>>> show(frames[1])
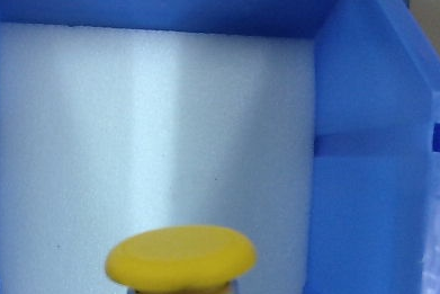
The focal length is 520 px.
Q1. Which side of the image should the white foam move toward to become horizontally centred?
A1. Right

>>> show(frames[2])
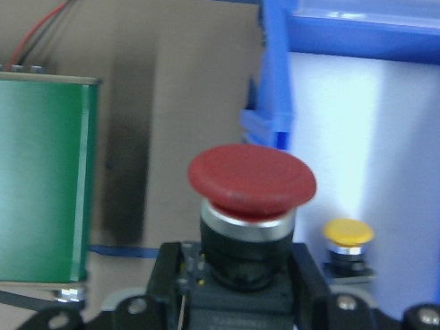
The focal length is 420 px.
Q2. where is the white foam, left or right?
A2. Right

